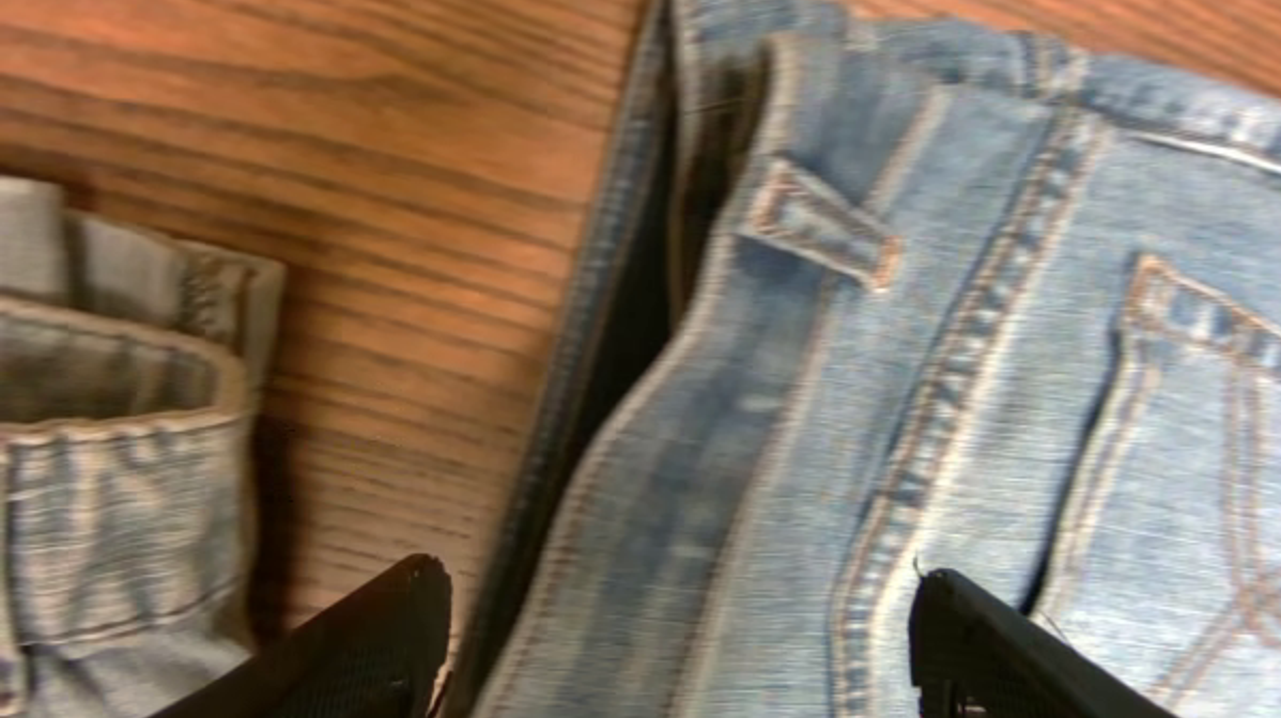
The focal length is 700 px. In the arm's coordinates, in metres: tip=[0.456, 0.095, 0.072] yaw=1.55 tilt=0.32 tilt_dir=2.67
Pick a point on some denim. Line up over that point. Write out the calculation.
Denim: at (135, 306)
Where the gripper would land: (644, 453)
Offset right in the picture ≈ -0.103 m
Offset up in the picture ≈ 0.033 m
Picture right, in the arm's axes = (cos(yaw), sin(yaw)) = (cos(1.55), sin(1.55)) = (0.021, 1.000)
Picture up, in the arm's axes = (-sin(yaw), cos(yaw)) = (-1.000, 0.021)
Move = offset right × picture right + offset up × picture up = -0.103 × (0.021, 1.000) + 0.033 × (-1.000, 0.021) = (-0.035, -0.102) m
Target = tip + move = (0.456, 0.095) + (-0.035, -0.102) = (0.421, -0.007) m
Length of the move = √((-0.035)² + (-0.102)²) = 0.108 m
Lined up before moving (within 0.02 m)? 0.108 ≥ 0.02, so no
